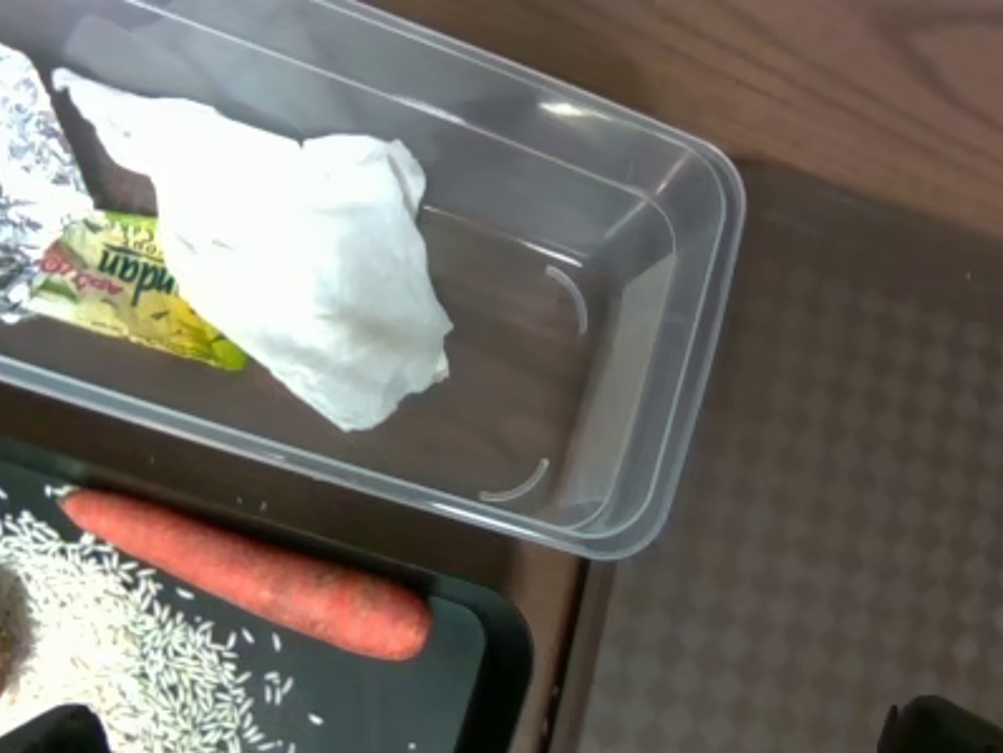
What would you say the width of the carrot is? 0.9 in.
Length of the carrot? 5.2 in.
